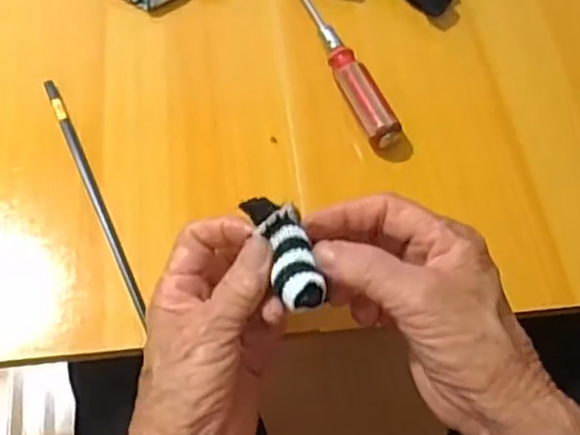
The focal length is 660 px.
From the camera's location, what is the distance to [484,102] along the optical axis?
0.486 metres

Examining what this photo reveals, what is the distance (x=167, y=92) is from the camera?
476mm

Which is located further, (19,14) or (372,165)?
(19,14)

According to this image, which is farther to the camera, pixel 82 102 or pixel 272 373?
pixel 272 373

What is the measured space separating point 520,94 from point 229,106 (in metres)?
0.214

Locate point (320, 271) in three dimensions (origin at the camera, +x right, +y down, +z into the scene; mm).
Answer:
(15, 27, 331)

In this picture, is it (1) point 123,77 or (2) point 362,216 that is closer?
(2) point 362,216

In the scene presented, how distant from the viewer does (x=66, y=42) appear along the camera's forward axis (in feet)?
1.667

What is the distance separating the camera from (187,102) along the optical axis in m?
0.473

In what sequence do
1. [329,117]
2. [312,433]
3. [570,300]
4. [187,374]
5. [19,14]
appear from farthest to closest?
[312,433], [19,14], [329,117], [570,300], [187,374]

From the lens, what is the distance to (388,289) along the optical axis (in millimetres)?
309

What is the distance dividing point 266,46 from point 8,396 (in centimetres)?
62.0

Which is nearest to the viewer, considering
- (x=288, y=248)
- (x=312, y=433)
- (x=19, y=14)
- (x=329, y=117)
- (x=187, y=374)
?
(x=187, y=374)

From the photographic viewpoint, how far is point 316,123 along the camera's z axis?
471 mm

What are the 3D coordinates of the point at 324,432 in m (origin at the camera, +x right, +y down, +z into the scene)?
(0.045, 0.282, 0.891)

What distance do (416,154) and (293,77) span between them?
10.9 centimetres

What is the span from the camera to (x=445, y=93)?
1.607 ft

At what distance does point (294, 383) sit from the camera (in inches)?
35.79

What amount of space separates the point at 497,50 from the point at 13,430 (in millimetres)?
746

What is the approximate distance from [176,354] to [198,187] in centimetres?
15.9

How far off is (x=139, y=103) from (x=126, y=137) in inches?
1.14

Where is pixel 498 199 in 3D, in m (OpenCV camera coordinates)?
(0.141, -0.013, 0.453)

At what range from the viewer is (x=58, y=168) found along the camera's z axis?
451mm
